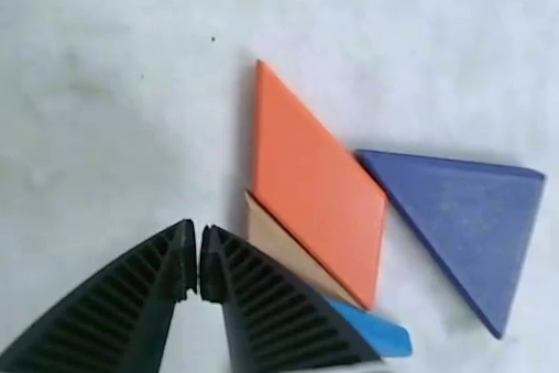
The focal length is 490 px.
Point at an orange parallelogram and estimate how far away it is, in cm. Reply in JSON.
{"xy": [310, 171], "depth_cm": 12.7}
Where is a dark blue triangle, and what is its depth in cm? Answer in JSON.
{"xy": [460, 219], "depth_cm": 12.9}
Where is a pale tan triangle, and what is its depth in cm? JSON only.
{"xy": [286, 240], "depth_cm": 13.3}
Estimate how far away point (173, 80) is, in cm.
12.9
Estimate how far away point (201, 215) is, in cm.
14.0
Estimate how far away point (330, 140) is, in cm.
12.6
